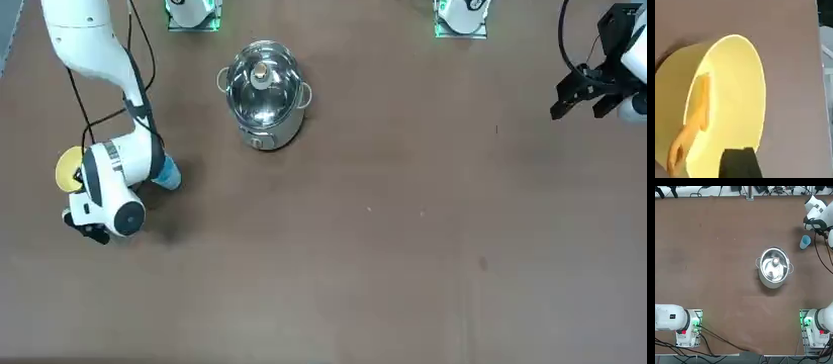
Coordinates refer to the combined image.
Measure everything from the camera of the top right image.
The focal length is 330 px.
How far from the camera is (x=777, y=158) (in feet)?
1.561

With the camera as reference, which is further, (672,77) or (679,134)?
(672,77)

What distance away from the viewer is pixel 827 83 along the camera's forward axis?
2644 mm

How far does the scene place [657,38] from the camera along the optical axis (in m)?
0.231

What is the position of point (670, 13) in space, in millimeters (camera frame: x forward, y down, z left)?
(241, -57, 55)

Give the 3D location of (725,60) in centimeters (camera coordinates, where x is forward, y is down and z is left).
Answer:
(27.4, -2.4, 1.6)

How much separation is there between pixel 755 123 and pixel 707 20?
0.326 feet

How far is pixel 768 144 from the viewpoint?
441 mm

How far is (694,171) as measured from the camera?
25.8 cm

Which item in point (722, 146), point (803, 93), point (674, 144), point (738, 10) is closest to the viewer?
point (674, 144)

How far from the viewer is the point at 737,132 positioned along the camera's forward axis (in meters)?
0.295

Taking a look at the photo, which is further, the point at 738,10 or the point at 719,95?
the point at 738,10

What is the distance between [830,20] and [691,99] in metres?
0.831

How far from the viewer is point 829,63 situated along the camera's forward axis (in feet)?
8.499

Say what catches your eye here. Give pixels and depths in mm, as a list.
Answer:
- orange spatula [690, 128]: 197 mm
- yellow bowl [726, 107]: 297 mm

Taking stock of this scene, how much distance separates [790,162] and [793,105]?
89 millimetres

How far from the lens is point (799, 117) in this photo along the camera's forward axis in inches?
21.57

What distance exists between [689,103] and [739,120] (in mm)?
60
